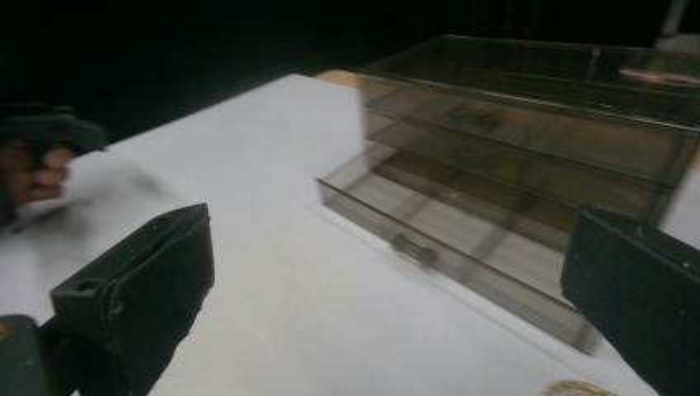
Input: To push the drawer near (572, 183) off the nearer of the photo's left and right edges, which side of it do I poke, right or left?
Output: left
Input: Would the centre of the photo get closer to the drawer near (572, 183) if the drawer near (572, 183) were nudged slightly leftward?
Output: yes
